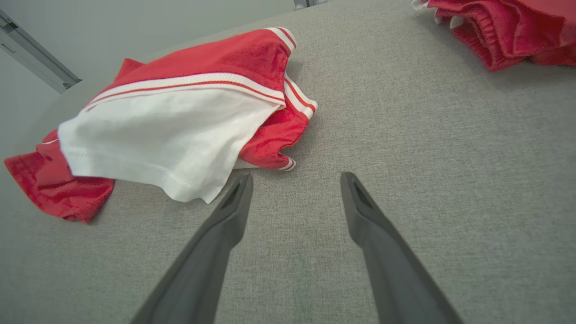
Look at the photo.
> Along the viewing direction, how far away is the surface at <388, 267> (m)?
0.065
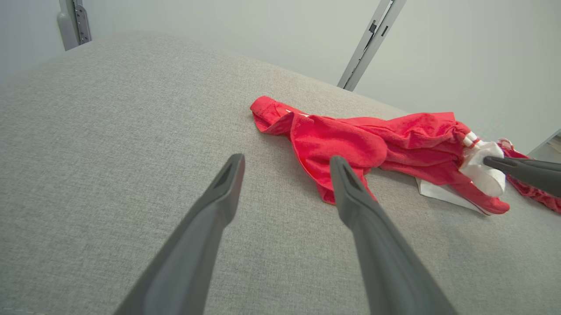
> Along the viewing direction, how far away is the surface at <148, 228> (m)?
0.166
